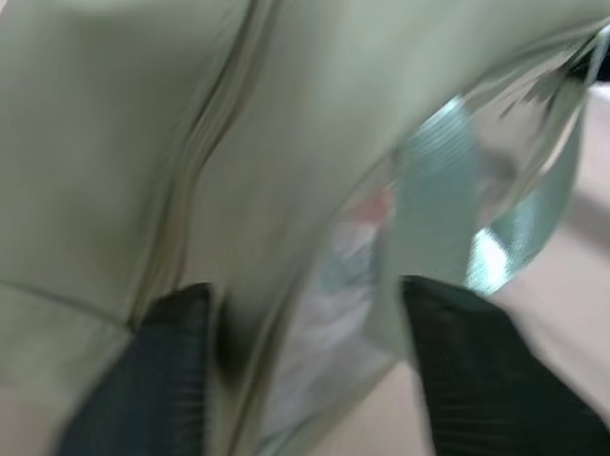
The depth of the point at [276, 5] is 103 mm.
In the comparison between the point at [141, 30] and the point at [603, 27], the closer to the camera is the point at [141, 30].
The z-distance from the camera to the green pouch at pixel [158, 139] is 109 mm.
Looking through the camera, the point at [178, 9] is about 103 mm away.
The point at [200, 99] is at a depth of 106 mm.
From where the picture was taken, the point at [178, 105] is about 106 mm away.
